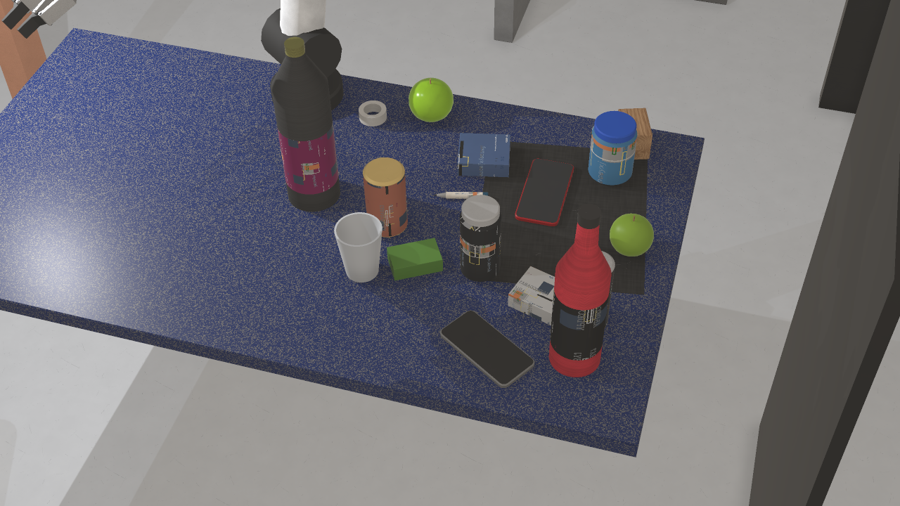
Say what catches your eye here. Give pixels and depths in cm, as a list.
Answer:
- can [386,194]: 183.1 cm
- marker [460,195]: 195.7 cm

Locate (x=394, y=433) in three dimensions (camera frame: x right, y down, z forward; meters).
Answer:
(-0.124, 0.401, 2.600)

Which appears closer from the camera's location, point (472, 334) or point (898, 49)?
point (898, 49)

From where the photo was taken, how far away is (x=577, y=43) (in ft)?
11.731

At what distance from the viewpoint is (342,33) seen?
11.895ft

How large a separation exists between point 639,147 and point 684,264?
99.2cm

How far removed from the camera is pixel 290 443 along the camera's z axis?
258.6cm

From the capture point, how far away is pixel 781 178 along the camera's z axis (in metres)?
3.152

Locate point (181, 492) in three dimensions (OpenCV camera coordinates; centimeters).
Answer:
(-57.4, 51.1, 250.4)

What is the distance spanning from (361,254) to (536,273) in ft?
0.885

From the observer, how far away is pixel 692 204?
308.6 cm

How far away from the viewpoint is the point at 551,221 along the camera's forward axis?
6.279 ft

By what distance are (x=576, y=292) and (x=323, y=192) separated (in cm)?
53.7

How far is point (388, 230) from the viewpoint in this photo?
188.9 cm

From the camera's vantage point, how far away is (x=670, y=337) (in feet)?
9.114

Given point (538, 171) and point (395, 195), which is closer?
point (395, 195)

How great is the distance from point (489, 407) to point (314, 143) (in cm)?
50.7

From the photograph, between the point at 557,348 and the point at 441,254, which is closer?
the point at 557,348
